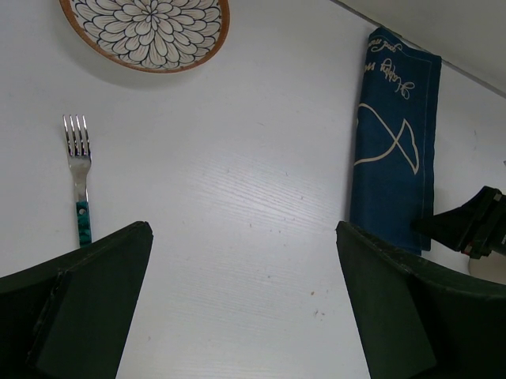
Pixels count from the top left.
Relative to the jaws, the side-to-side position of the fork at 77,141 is 20.1 cm left.
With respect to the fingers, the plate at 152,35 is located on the left.
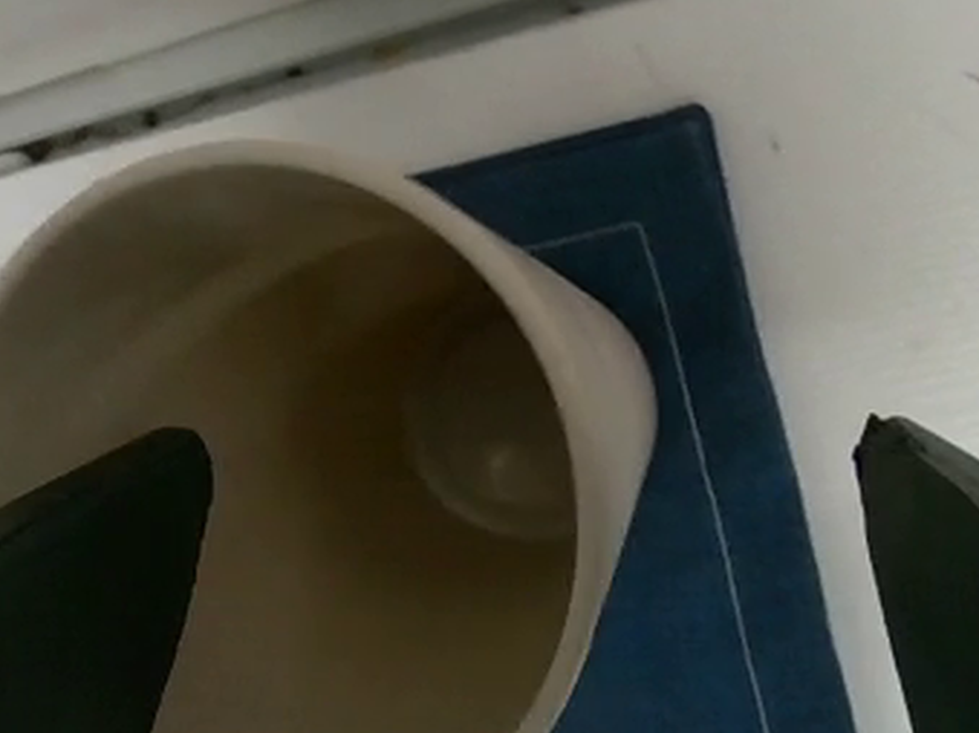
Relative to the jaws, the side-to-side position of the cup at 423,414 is 2.8 cm left.
